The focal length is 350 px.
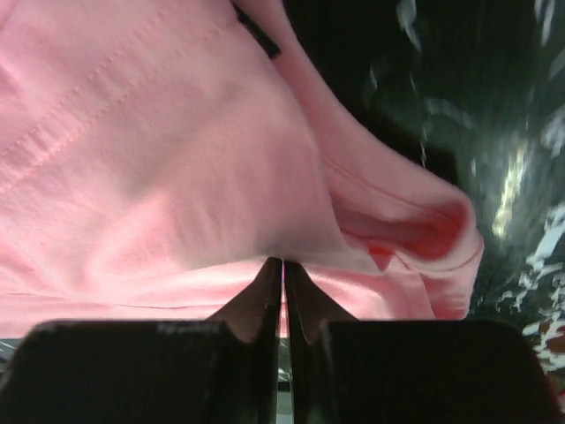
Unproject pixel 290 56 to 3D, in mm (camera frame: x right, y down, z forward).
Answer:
(1, -40, 87)

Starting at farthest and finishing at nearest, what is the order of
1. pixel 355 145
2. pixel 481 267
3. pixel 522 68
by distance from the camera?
pixel 481 267, pixel 355 145, pixel 522 68

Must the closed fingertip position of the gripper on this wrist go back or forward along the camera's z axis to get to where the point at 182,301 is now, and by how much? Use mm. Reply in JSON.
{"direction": "forward", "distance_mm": 20}

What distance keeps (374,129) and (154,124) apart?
0.064m

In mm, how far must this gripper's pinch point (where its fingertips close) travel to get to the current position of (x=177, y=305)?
63

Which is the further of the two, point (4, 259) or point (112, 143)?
point (4, 259)

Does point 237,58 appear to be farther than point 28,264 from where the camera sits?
No

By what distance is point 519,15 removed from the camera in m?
0.067

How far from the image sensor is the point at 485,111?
0.084 meters

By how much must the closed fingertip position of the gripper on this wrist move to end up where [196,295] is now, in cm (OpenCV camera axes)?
(-4.1, 1.9, 1.5)

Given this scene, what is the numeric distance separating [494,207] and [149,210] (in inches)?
4.61

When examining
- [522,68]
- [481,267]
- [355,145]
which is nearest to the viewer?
[522,68]

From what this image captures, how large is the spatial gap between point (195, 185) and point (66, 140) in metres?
0.042

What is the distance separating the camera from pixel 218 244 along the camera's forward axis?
135 millimetres

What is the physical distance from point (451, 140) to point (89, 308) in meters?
0.185

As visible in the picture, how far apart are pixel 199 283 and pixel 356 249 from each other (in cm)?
7.3

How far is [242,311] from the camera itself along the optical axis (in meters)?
0.084

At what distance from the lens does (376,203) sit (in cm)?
11.4

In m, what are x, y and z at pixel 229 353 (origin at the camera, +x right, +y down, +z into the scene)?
(-0.006, 0.015, 0.038)

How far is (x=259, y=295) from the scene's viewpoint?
95 mm

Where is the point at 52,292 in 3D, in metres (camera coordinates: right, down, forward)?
(-0.115, 0.038, 0.168)

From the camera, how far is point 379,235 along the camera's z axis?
4.88 inches

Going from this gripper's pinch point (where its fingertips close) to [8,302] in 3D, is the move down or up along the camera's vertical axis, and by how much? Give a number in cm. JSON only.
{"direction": "down", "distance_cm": 2.6}

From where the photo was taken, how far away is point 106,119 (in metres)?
0.103

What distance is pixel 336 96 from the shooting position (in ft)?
0.297
